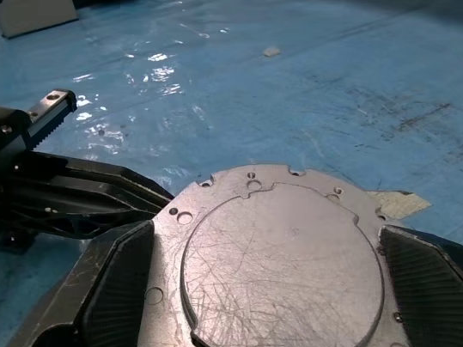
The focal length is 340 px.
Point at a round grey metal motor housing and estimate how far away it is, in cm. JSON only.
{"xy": [271, 307], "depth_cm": 8.2}
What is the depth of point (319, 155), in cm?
21.7
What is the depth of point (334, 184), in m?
0.12
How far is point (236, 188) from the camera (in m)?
0.11
